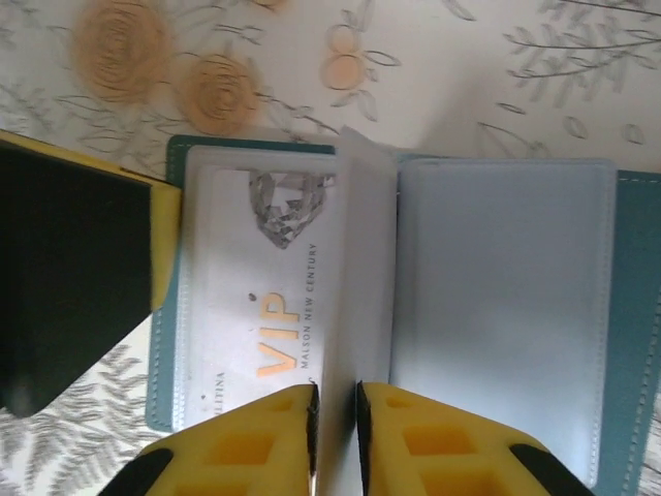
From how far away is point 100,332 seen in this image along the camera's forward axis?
0.096 m

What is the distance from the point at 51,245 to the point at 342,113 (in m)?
0.088

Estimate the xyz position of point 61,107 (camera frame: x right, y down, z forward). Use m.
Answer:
(-0.100, -0.051, 0.146)

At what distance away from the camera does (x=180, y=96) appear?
0.137m

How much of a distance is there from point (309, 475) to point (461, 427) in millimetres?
29

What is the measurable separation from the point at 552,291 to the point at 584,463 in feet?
0.186

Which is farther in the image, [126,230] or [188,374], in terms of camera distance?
[188,374]

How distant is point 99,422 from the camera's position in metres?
0.156

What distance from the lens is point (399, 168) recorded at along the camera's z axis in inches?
4.93

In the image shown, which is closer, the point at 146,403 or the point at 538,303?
the point at 538,303

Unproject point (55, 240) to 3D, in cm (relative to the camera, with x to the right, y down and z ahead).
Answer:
(-5.5, -0.1, 7.8)

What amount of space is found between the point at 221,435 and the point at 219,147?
0.093 m

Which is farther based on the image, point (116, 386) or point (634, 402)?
point (116, 386)

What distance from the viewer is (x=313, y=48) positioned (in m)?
0.128

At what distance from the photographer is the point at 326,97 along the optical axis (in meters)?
0.129

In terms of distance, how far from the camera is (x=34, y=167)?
0.071m

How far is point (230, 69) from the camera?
0.133 meters

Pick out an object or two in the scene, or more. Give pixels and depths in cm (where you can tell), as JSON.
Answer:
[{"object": "greyish-white VIP card", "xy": [258, 289], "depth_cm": 12.5}, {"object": "raised clear sleeve leaf", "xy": [364, 248]}]
